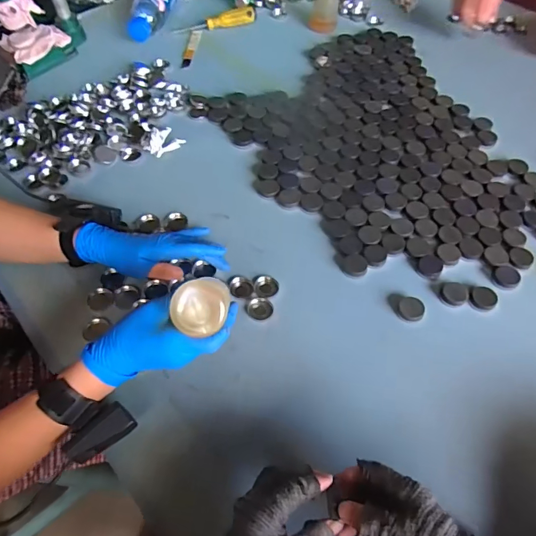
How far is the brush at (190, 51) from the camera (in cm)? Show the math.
Opposite edges: (197, 29), (184, 68)
True size across the view: about 8.7 cm
Size in pixels = sqrt((197 - 184)^2 + (68 - 29)^2) = 41 px
Focal length: about 410 px
Depth = focal length * true size / size in pixels = 410 * 8.7 / 41 = 87.0 cm
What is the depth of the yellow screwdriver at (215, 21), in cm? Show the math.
Opposite edges: (174, 30), (255, 14)
True size across the view: about 18.1 cm
Size in pixels = sqrt((255 - 174)^2 + (30 - 14)^2) = 83 px
Depth = focal length * true size / size in pixels = 410 * 18.1 / 83 = 89.4 cm
